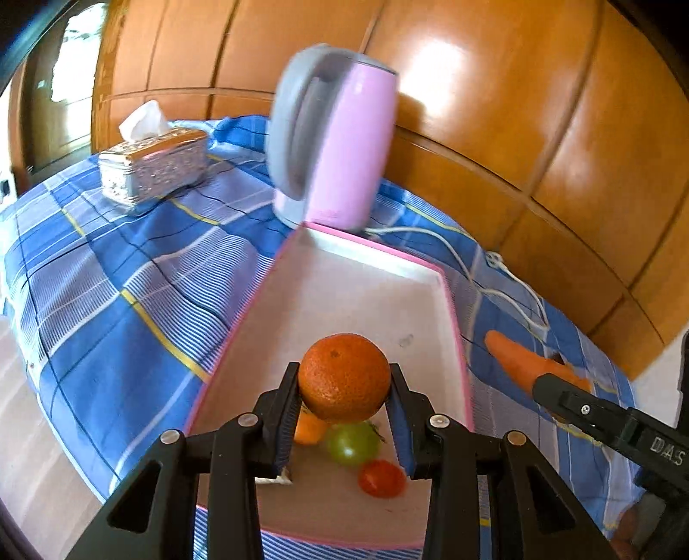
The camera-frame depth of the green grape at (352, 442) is 14 cm.
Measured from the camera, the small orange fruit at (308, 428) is 14 cm away.
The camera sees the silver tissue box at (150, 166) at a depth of 26 cm.
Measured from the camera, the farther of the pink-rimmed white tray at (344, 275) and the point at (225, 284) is the pink-rimmed white tray at (344, 275).
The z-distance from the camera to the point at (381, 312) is 27 cm.
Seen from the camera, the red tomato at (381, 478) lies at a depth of 13 cm.
